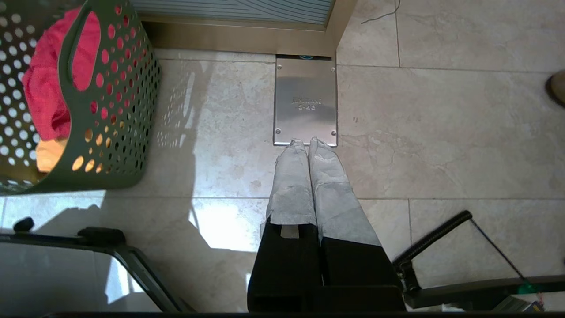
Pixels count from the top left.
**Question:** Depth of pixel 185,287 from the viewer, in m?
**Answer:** 0.635 m

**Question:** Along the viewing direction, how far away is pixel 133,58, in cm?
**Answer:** 53.1 cm

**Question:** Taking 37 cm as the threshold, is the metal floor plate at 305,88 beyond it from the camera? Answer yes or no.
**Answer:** Yes

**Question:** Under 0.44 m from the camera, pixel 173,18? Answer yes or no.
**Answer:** No

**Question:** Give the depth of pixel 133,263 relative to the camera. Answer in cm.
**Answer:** 45.2 cm

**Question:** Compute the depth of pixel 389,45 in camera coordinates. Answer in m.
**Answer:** 0.751 m

